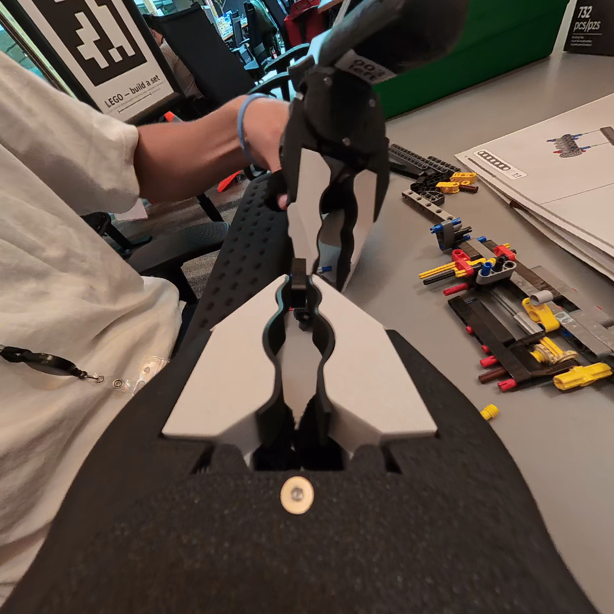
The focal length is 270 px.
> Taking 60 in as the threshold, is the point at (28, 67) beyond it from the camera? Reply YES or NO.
YES
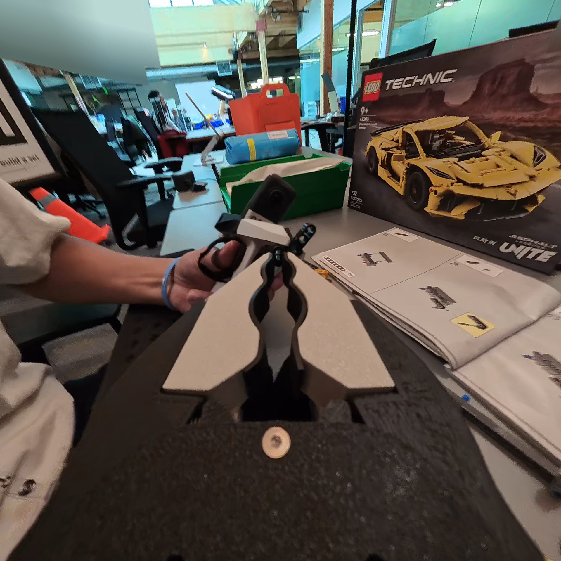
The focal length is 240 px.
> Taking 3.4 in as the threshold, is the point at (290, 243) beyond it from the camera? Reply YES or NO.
YES
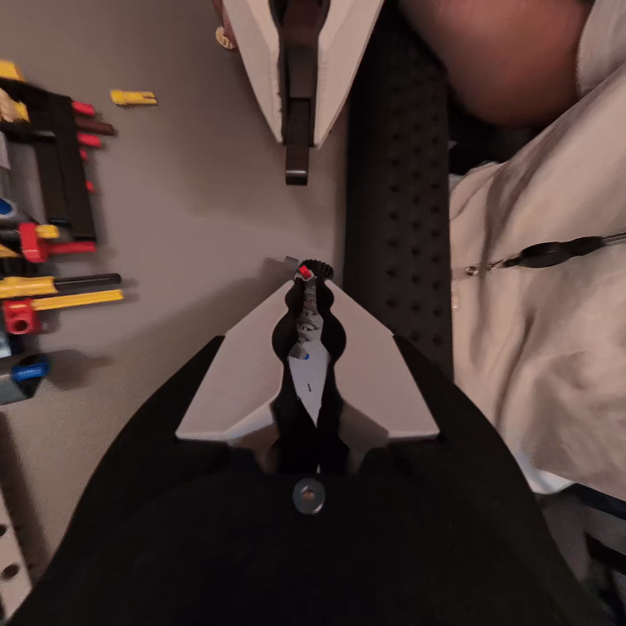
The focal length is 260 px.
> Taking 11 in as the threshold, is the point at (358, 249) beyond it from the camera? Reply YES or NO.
NO
